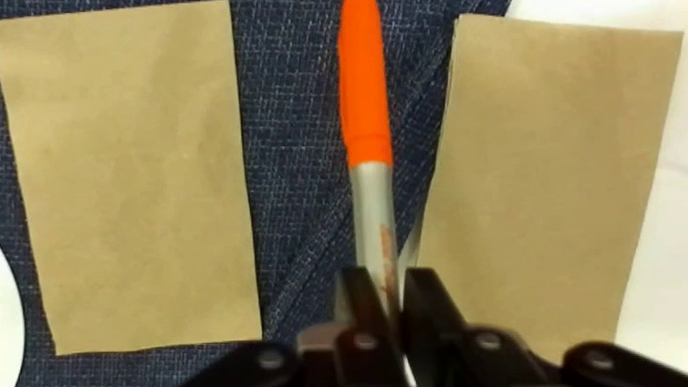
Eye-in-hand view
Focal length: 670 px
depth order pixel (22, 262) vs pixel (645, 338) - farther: pixel (645, 338)
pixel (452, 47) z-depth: 12.2 inches
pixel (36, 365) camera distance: 12.7 inches
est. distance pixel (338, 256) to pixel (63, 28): 6.5 inches
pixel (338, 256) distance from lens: 12.9 inches
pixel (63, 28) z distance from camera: 11.3 inches
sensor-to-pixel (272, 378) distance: 4.4 inches
